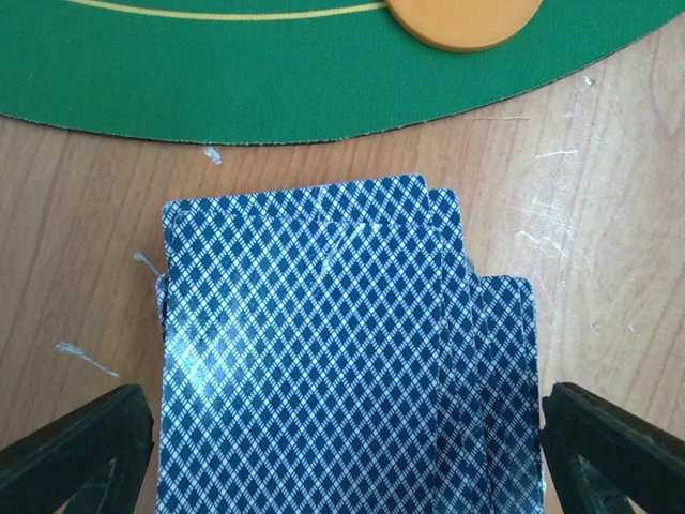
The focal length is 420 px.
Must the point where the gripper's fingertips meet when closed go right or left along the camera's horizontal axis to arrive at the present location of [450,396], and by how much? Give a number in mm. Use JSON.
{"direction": "right", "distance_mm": 23}

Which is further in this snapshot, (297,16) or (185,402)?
(297,16)

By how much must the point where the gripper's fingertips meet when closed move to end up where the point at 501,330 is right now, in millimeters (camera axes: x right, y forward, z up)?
(36, 0, 18)

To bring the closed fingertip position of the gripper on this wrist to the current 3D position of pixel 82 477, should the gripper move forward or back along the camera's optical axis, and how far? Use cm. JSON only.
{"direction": "back", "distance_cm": 2.3}

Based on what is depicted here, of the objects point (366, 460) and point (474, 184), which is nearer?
point (366, 460)

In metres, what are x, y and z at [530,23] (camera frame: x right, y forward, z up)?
(0.056, 0.121, 0.068)

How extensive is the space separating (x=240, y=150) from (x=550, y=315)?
102mm

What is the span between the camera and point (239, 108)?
11.7cm

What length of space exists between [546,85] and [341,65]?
6.1cm

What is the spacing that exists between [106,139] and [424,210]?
0.296ft

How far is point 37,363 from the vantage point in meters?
0.11

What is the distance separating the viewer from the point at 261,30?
117 mm

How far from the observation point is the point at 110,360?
4.54 inches

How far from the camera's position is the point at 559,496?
87 millimetres

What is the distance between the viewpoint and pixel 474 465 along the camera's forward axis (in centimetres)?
9.1

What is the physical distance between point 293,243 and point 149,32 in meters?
0.08

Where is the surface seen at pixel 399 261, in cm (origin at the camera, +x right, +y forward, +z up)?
(1.4, 9.4, -0.1)

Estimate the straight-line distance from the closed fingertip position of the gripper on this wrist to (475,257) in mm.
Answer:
58

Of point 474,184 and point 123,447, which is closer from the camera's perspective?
point 123,447

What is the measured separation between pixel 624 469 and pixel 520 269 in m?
0.06

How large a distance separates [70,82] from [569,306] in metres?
0.16

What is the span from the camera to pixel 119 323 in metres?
0.12

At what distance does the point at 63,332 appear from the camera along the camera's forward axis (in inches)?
4.52

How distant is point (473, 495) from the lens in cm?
9.0

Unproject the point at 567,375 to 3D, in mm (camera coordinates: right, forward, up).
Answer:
(67, 121, -34)
